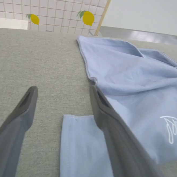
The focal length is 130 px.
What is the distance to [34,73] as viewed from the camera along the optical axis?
0.740 ft

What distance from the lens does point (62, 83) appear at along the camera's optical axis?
0.23m

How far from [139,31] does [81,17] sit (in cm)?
68.7

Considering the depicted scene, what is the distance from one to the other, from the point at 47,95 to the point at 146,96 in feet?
0.54

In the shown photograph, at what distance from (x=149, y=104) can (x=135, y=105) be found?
21 mm

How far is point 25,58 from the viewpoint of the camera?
0.24m

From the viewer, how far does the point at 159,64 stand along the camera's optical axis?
12.04 inches

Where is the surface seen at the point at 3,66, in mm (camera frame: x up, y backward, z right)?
(39, -212, -154)

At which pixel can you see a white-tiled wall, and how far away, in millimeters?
[53,8], 713 millimeters

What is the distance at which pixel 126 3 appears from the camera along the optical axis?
1006 mm

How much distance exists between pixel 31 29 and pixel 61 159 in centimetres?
83.3

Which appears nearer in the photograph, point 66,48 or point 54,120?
point 54,120

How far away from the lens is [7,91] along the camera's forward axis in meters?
0.19

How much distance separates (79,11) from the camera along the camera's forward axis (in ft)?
2.54

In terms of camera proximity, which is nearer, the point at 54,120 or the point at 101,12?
the point at 54,120

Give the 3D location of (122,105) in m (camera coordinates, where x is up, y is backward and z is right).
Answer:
(-0.025, -0.223, 0.051)

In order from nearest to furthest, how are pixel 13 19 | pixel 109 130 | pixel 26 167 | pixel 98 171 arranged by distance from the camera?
pixel 109 130 < pixel 26 167 < pixel 98 171 < pixel 13 19

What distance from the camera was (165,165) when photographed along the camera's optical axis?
217 mm
